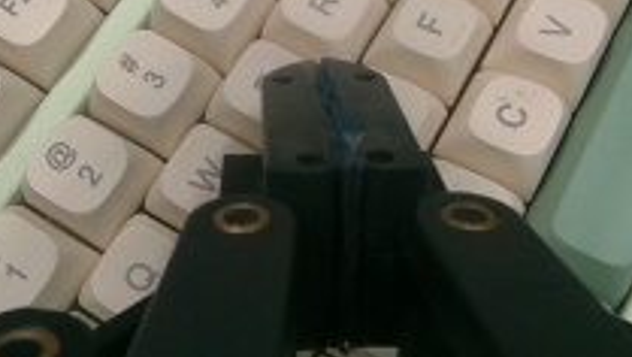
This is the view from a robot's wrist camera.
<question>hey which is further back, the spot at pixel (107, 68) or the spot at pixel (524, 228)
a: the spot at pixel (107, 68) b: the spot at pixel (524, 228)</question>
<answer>a</answer>
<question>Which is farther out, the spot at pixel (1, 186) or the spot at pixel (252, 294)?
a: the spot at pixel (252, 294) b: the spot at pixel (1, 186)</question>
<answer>b</answer>
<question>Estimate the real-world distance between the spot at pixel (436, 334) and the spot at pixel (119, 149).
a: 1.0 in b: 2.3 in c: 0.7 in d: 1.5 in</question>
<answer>b</answer>
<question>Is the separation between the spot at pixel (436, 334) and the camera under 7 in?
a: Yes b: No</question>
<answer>a</answer>
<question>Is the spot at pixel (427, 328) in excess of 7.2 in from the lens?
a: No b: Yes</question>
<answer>a</answer>
